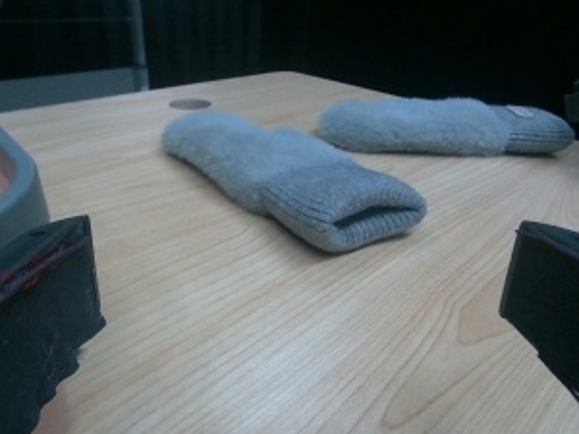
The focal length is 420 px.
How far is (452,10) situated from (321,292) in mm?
702

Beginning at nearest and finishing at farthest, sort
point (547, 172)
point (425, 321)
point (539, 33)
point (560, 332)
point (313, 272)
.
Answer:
1. point (560, 332)
2. point (425, 321)
3. point (313, 272)
4. point (547, 172)
5. point (539, 33)

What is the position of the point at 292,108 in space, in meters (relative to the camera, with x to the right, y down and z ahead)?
(0.003, -0.128, 0.498)

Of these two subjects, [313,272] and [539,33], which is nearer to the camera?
[313,272]

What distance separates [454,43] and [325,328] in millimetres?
704

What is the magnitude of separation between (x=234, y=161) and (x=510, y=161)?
0.848 feet

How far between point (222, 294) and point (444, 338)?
0.102 meters

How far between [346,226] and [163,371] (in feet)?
0.404

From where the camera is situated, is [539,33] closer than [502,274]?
No

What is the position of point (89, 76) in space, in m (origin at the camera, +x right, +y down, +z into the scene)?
(-0.747, -0.527, 1.516)

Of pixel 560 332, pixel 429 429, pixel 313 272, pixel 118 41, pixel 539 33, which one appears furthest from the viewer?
pixel 118 41

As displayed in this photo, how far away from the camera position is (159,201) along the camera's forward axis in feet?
0.909

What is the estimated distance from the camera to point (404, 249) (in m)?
0.247

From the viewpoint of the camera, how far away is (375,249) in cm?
24.4

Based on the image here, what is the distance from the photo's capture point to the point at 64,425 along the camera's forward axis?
0.432 ft

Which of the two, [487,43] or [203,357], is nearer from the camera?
[203,357]

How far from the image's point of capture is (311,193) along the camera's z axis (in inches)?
9.18

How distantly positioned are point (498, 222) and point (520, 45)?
19.31 inches

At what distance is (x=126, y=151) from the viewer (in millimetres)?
354

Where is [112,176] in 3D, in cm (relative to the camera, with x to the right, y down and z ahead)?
(-13.3, -3.0, 30.6)

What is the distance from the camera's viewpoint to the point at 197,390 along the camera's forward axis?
0.497 feet

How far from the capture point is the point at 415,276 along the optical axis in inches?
8.85

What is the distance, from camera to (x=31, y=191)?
0.316 feet
